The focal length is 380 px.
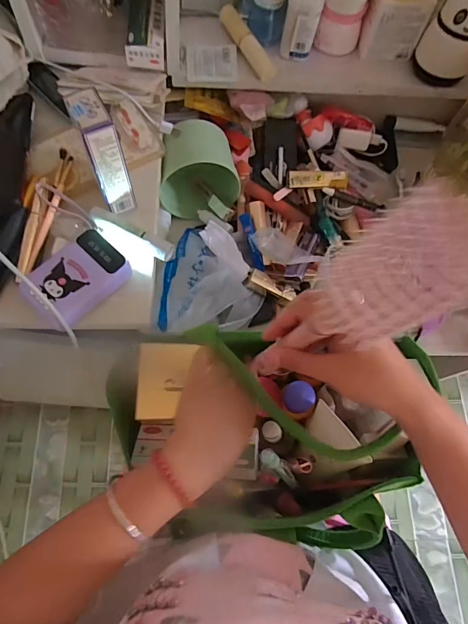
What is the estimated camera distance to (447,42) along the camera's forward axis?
1.662 ft

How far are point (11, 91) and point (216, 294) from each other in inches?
13.28

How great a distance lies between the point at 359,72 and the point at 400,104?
95mm

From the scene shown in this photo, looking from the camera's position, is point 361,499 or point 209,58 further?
point 209,58

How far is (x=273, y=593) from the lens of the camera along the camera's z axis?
250mm

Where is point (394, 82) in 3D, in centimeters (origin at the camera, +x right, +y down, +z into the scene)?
(22.7, -32.4, 55.4)

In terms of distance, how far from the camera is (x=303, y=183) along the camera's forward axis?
0.518 meters

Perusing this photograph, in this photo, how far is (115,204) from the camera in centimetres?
40.6

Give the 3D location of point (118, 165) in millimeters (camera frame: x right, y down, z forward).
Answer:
(-111, -139, 362)

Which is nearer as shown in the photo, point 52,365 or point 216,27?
point 216,27

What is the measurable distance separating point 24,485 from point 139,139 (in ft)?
3.172

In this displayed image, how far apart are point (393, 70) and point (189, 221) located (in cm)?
35.4

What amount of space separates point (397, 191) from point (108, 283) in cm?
45.2

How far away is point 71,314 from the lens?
13.98 inches

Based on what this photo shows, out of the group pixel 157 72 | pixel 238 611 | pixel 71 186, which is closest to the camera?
pixel 238 611

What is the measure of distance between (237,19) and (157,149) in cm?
23.4

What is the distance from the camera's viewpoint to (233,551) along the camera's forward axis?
0.313 metres

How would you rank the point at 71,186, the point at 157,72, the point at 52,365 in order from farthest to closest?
the point at 52,365
the point at 157,72
the point at 71,186

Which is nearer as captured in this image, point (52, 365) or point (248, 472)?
point (248, 472)

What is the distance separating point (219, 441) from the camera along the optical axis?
33.6cm

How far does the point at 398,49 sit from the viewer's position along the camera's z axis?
531 millimetres

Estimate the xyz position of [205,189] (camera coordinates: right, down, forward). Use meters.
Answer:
(-0.042, -0.176, 0.550)

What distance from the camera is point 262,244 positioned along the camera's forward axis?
1.636 feet
